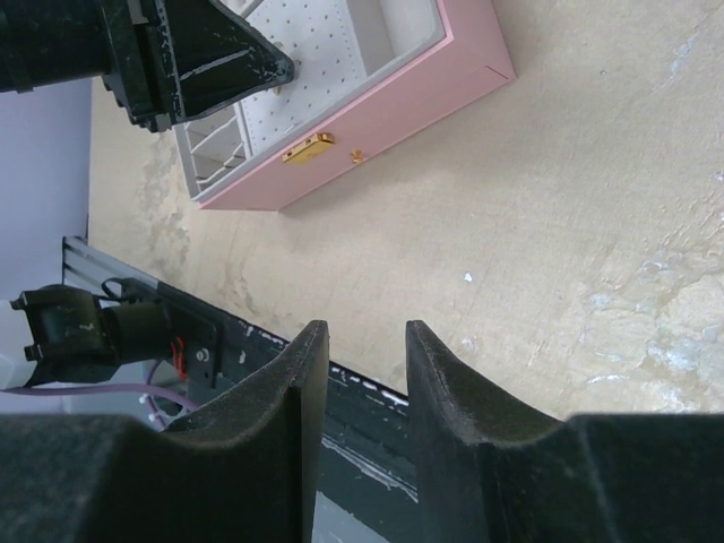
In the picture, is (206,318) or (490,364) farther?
(206,318)

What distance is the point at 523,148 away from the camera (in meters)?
0.291

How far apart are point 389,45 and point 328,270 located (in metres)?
0.177

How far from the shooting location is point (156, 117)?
0.229 meters

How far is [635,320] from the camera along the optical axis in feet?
0.845

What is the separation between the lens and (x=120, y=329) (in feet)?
1.611

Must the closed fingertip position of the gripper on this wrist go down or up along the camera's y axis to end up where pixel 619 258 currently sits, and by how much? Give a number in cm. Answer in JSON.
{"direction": "up", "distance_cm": 2.5}

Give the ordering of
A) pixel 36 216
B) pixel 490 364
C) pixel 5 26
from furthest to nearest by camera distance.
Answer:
pixel 36 216 > pixel 490 364 > pixel 5 26

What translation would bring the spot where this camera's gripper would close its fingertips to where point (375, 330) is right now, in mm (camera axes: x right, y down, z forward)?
(9, 27, 222)

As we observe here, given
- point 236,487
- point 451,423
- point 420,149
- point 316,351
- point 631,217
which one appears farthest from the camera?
point 420,149

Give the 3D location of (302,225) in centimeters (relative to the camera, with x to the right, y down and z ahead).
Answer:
(-4.9, -3.8, 41.4)

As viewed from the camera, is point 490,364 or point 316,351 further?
point 490,364

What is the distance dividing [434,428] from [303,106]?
0.847ft

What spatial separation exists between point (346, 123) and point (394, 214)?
85 mm

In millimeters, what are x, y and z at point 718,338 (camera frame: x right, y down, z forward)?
(175, 33, 234)

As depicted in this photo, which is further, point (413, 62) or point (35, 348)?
point (35, 348)

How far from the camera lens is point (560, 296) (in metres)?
0.282

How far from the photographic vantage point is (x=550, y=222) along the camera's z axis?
0.930ft

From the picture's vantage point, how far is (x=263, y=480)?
0.198 ft

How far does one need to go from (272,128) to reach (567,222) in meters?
0.191

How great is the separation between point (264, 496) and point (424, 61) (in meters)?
0.227

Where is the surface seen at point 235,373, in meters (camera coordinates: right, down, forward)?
(-0.123, 0.100, 0.482)

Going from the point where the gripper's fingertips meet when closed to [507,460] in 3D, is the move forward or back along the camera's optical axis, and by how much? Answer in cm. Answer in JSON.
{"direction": "back", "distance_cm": 10.6}

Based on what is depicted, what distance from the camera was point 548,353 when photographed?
0.289 meters

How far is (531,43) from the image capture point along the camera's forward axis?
0.284 m

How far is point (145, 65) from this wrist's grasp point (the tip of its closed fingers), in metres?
0.171

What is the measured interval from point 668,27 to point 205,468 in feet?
0.956
